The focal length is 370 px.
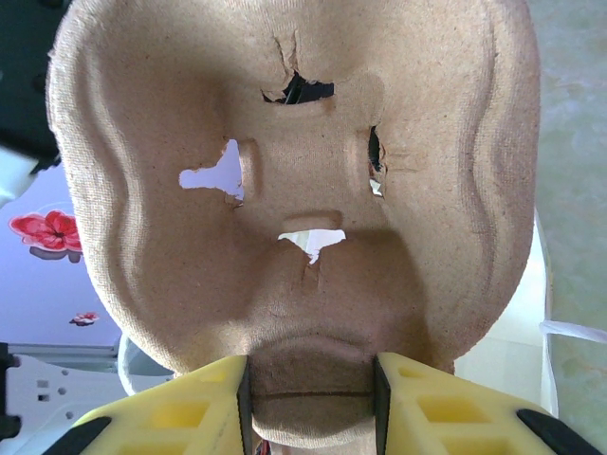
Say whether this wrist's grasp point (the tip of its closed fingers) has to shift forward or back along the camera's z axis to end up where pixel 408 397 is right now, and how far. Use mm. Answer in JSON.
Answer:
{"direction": "back", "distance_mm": 25}

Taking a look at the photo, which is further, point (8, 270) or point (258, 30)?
point (8, 270)

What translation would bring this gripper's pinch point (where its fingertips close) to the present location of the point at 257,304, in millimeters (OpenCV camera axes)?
(-15, -16, 6)

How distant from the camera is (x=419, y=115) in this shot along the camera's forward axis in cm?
9.1

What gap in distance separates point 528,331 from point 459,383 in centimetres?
36.1

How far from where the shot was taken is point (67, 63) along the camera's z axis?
75mm

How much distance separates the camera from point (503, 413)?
0.203 feet

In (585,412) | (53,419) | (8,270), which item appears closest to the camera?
(53,419)

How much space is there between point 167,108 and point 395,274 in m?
0.075

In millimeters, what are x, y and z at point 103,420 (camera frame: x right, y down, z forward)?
(-35, 33, 62)

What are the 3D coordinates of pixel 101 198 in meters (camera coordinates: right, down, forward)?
(-0.046, -0.007, 0.081)

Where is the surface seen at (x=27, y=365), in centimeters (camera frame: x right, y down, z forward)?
(-20.1, 9.9, 26.4)

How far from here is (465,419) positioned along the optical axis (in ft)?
0.228

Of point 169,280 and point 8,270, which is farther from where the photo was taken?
point 8,270

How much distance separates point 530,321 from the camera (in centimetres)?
37.0

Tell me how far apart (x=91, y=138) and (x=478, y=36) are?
8.3cm

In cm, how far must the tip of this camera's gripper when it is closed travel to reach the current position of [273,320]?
1.6

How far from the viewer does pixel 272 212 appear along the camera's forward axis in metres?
0.114

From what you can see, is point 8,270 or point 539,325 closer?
point 539,325

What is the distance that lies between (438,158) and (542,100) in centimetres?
44.0

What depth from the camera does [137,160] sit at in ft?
0.280

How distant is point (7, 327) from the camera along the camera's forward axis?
0.606 metres

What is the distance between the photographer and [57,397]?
27.1cm

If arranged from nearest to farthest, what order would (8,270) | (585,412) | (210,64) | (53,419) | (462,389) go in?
1. (462,389)
2. (210,64)
3. (53,419)
4. (585,412)
5. (8,270)

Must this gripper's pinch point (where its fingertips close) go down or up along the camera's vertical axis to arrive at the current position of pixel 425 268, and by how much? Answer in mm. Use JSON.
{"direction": "up", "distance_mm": 26}

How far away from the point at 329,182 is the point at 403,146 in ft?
0.081

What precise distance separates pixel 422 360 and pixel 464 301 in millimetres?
19
